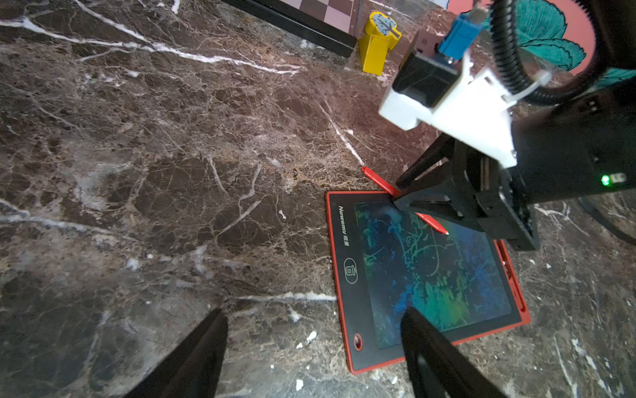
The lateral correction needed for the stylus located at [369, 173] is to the right.
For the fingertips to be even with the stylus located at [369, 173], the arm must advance 16 cm.
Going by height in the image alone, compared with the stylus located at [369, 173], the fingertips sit lower.
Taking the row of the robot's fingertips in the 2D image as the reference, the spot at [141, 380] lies below it.
